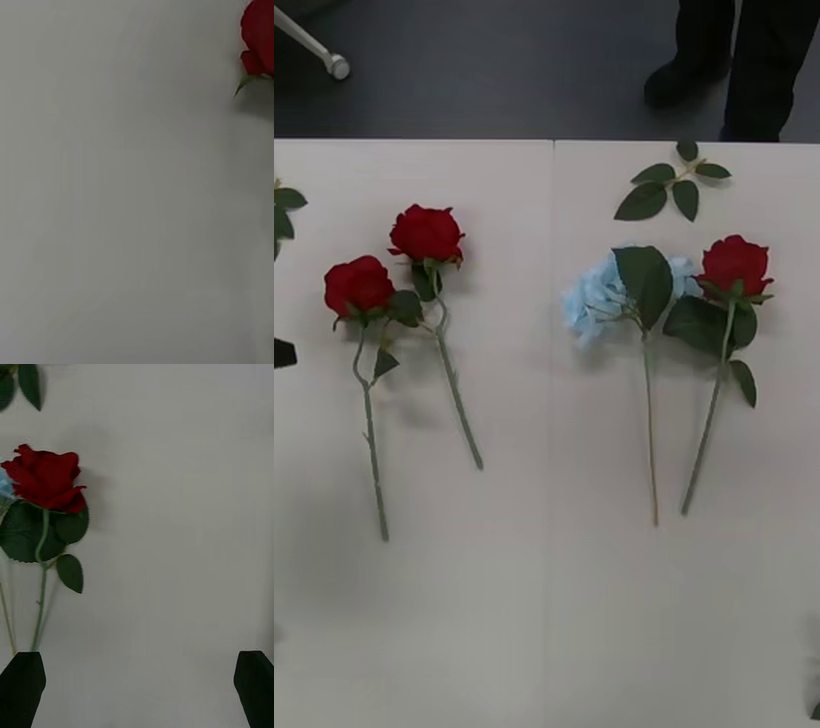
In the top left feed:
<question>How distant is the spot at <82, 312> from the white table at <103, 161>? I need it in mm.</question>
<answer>84 mm</answer>
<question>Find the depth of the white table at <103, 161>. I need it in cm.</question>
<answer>23.2 cm</answer>
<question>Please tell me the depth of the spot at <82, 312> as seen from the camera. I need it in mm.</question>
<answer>242 mm</answer>
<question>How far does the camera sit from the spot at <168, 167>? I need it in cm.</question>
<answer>23.5 cm</answer>
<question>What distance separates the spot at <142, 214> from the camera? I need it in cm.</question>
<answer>23.7 cm</answer>
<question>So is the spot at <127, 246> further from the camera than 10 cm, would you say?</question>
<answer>yep</answer>
